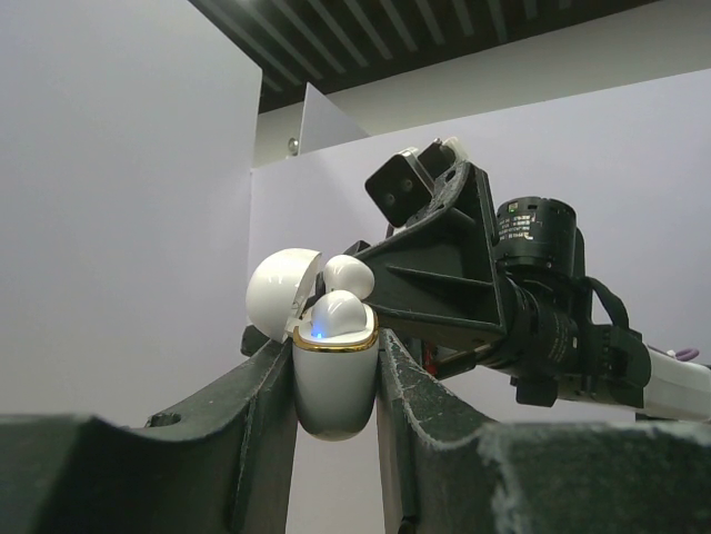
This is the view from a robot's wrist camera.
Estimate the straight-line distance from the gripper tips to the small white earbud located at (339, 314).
4.2cm
